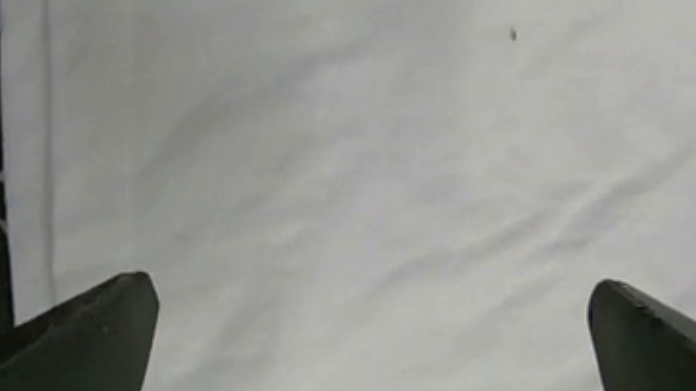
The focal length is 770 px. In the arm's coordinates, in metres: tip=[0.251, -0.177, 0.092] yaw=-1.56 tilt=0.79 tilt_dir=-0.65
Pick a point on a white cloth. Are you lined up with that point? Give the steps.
White cloth: at (415, 32)
Going straight down, the gripper lands at: (224, 204)
Gap right in the picture ≈ 0.063 m
Gap up in the picture ≈ 0.047 m
Picture right, in the arm's axes = (cos(yaw), sin(yaw)) = (cos(-1.56), sin(-1.56)) = (0.011, -1.000)
Picture up, in the arm's axes = (-sin(yaw), cos(yaw)) = (1.000, 0.011)
Move = gap right × picture right + gap up × picture up = 0.063 × (0.011, -1.000) + 0.047 × (1.000, 0.011) = (0.048, -0.062) m
Goal = tip + move = (0.251, -0.177) + (0.048, -0.062) = (0.299, -0.239) m
Distance to move = √(0.048² + (-0.062)²) = 0.078 m
Lined up (within 0.02 m)? 0.078 ≥ 0.02, so no
